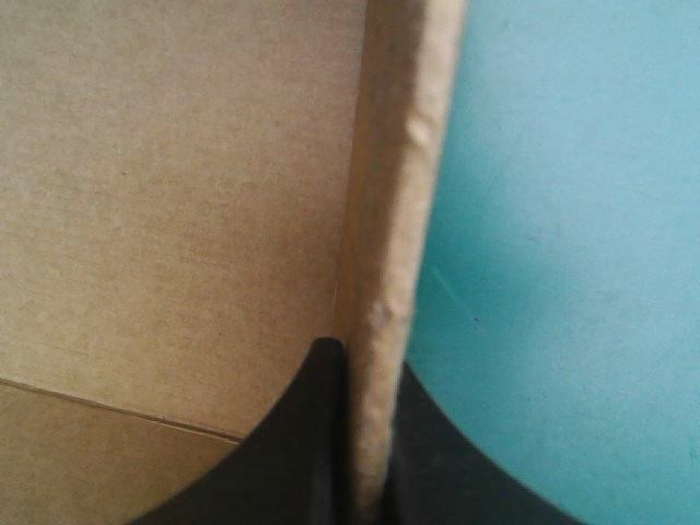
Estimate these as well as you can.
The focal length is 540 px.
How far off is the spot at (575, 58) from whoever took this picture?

18.1 cm

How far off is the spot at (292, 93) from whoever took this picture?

17.9 cm

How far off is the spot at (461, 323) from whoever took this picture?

19.5 cm

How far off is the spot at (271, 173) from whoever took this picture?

18.2 cm

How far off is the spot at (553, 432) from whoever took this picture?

19.1 cm

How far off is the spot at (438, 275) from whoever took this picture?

19.5 cm

